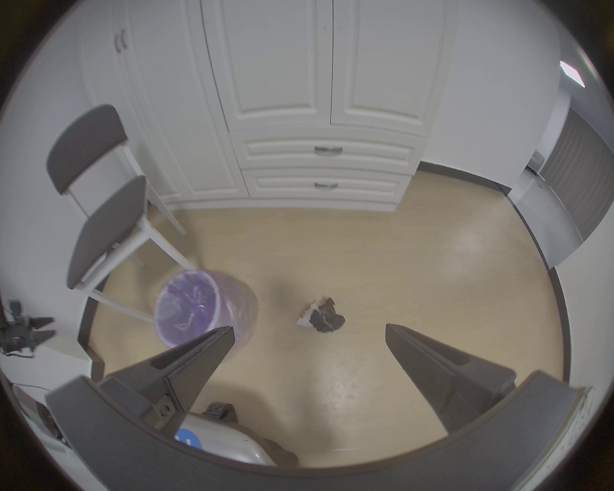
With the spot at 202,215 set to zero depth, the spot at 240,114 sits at -0.422 m.
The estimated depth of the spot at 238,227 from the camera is 0.842 m.
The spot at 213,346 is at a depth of 0.066 m.
